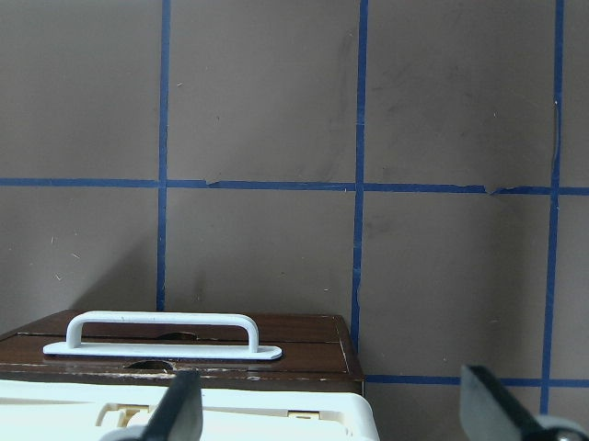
Camera-to-spot at (11, 256) range? No need to be exact. 54 cm, roughly.
depth from camera for the spot at (72, 227)
No need to be exact. I'd estimate 53 cm.
Between the spot at (352, 117) and the spot at (130, 140), how far is it? No need to be exact. About 28 cm, straight-line.
Which one's nearer, the spot at (63, 409) or the spot at (130, 140)? The spot at (63, 409).
Based on this photo, what's the distance between the spot at (63, 409) and the spot at (72, 227)? No need to be exact. The distance is about 30 cm.
Estimate depth: the spot at (539, 123). No need to be exact. Looks like 51 cm.
Distance, the spot at (11, 256) to the spot at (43, 154)? No need to be exact. 14 cm or so.
From the camera, how far is the spot at (352, 117)? No need to be exact. It's 52 cm away.
